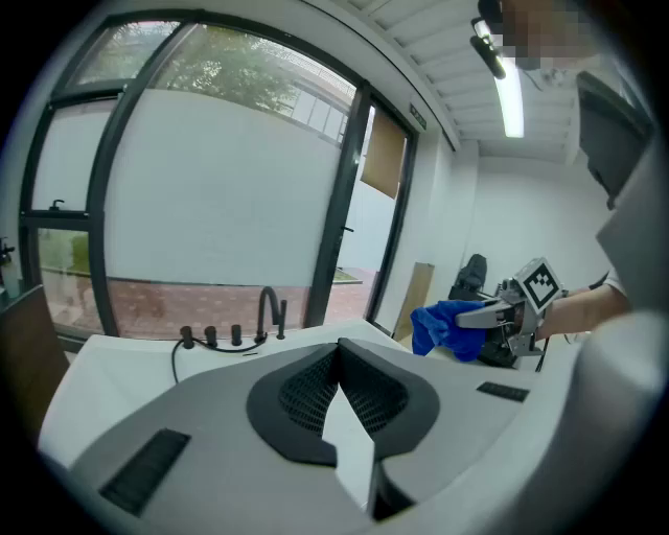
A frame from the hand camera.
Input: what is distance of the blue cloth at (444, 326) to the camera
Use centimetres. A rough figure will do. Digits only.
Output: 22
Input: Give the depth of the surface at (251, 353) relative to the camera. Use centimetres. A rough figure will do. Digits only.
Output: 56
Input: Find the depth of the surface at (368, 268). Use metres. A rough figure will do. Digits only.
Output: 1.62
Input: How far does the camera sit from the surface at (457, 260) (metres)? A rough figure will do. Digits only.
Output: 1.75
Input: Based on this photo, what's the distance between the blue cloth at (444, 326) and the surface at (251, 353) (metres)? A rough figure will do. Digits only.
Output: 0.68
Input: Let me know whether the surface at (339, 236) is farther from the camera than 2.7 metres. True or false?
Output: False.
